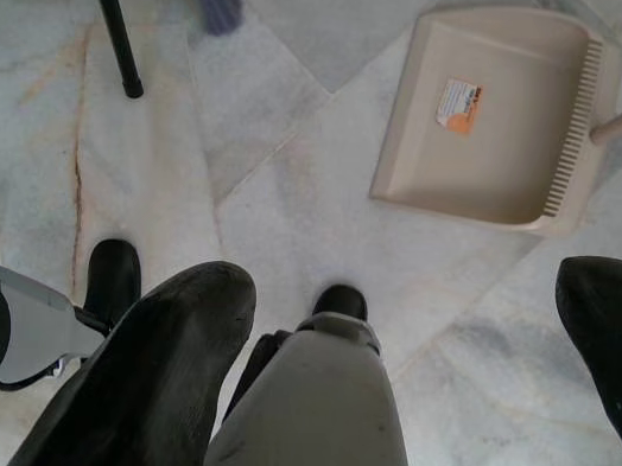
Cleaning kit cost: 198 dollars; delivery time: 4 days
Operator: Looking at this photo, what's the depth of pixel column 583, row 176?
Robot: 525 mm
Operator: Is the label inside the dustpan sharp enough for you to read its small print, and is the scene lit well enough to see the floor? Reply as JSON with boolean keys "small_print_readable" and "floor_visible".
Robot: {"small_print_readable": false, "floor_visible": true}
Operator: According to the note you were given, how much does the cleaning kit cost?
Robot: 198 dollars
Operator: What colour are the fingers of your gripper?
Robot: Black
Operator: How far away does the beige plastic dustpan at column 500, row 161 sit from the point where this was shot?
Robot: 601 mm
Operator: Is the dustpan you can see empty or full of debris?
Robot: Empty
